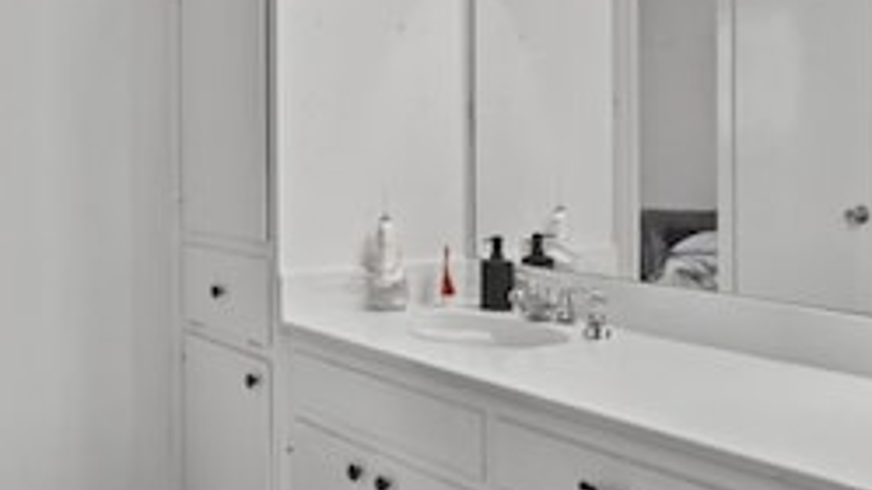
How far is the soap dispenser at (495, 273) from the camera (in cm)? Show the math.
Edges: (497, 234), (496, 312)
Real span ≈ 18.1 cm
Apparent span = √((497 − 496)² + (312 − 234)²) = 78 px
Focal length ≈ 1070 px
Distance = focal length × real span ÷ apparent span = 1070 × 18.1 ÷ 78 = 248.3 cm
